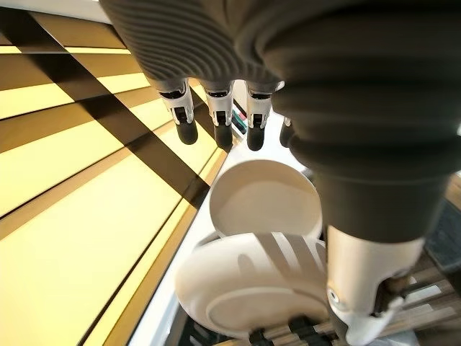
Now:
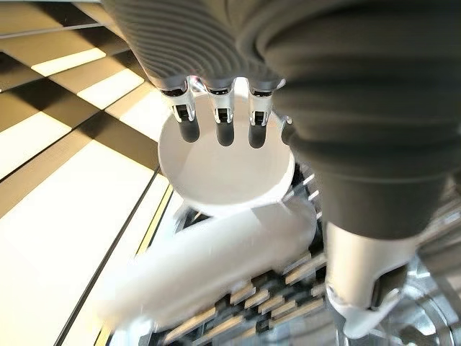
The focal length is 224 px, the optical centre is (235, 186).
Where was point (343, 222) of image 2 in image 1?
on the gripper
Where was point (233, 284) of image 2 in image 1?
[248, 312]
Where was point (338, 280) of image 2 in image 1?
on the gripper
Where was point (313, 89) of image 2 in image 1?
on the gripper
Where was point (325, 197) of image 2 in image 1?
on the gripper
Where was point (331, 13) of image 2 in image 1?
on the gripper
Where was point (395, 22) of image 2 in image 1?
on the gripper
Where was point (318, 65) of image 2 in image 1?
on the gripper
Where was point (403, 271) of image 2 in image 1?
on the gripper
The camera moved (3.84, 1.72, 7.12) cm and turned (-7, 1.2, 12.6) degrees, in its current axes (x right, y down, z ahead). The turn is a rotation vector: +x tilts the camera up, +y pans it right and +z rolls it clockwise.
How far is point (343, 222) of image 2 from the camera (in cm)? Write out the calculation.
Match in image 1: it moves with the camera, so can't triangulate
Estimated depth ≈ 7.0 cm
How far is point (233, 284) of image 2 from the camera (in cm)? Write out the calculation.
Match in image 1: (248, 312)
Lens distortion: small
Without the rotation = (248, 312) rotated by (7, -1.2, -12.6) degrees = (265, 273)
Shift in x = 265 − 233 = 32 px
Pixels from centre = 265 − 235 = 30 px
Depth = (focal length × move right − pixels from centre × move ahead) ÷ shift = (224 × 3.84 − 30 × 7.12) ÷ 32 = (860.16 − 213.6) ÷ 32 = 646.56 ÷ 32 = 20.2 cm
